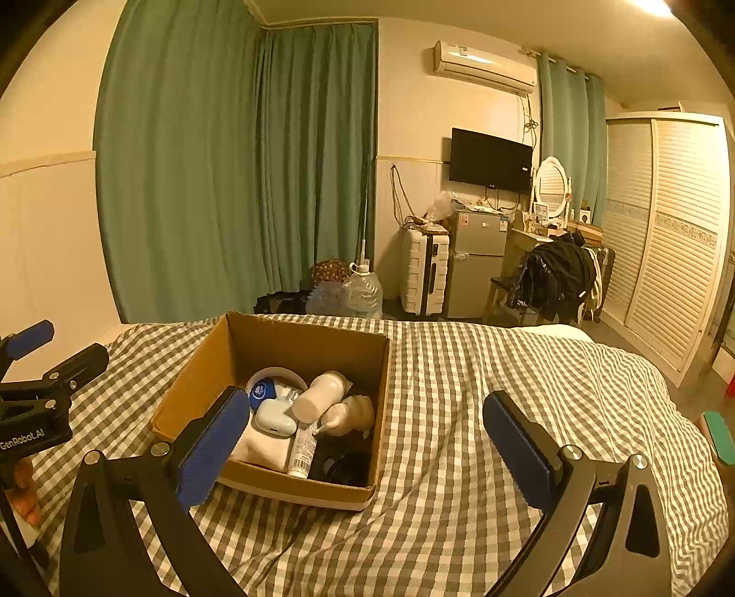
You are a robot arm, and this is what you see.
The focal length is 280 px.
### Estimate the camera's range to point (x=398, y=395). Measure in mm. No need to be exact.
382 mm

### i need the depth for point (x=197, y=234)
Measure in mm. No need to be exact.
1175 mm

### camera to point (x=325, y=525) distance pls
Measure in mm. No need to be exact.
222 mm

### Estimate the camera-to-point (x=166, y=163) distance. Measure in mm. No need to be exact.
837 mm

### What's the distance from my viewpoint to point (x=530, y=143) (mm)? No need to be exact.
1778 mm

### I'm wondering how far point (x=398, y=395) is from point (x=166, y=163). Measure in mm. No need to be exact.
1205 mm

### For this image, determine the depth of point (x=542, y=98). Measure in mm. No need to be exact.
1591 mm

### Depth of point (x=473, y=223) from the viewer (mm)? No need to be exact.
1712 mm

